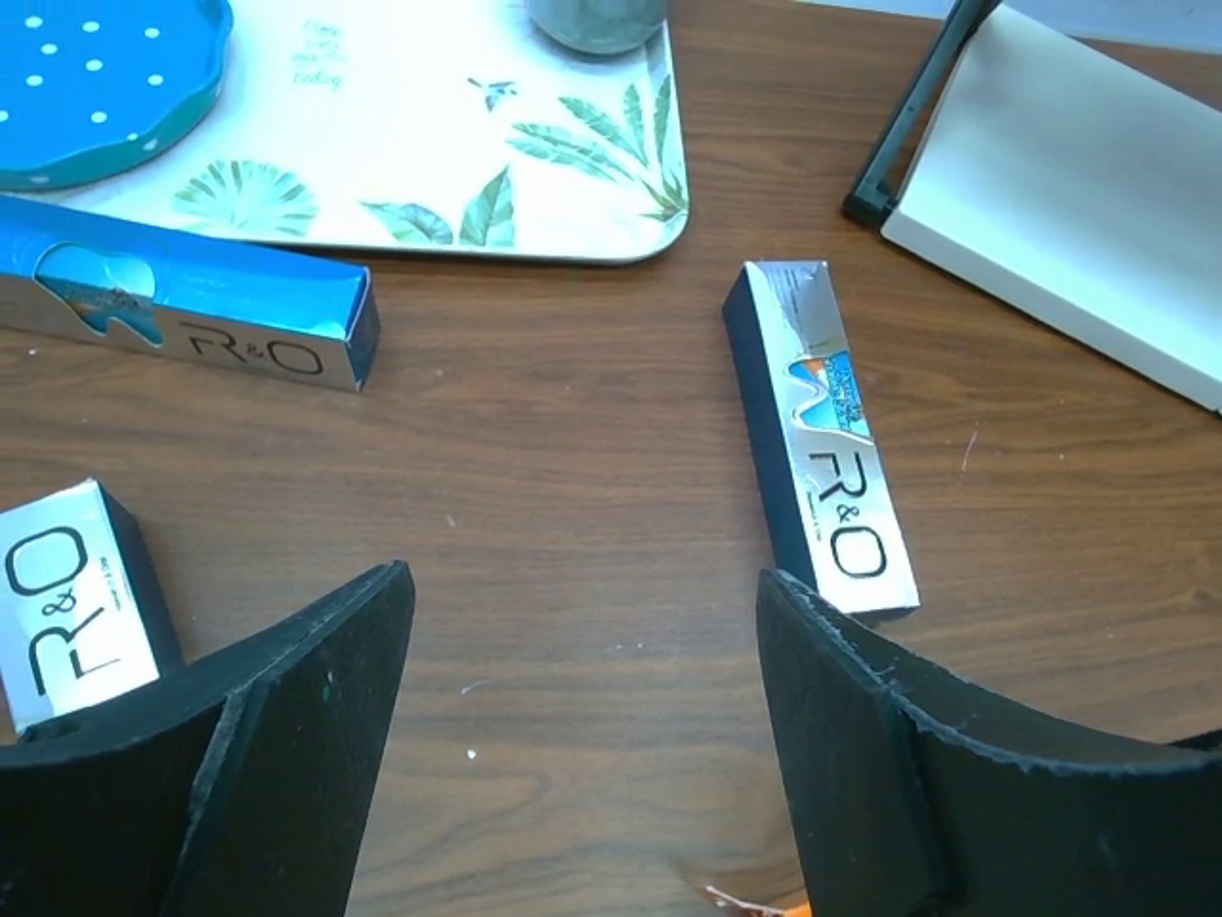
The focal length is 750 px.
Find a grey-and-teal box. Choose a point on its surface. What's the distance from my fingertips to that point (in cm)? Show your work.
Where the fingertips would meet: at (581, 587), depth ≈ 14.8 cm
Grey-and-teal box: at (90, 277), depth ≈ 31.4 cm
Ahead = object depth - fingertip depth = 31.4 - 14.8 = 16.6 cm
Right of the fingertips ≈ -21.9 cm
Down from the fingertips ≈ -10.4 cm
Total distance = √(ahead² + right² + down²) = √(16.6² + (-21.9)² + (-10.4)²) = 29.4 cm
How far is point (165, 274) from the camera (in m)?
0.320
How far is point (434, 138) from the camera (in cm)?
42.8
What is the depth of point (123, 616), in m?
0.270
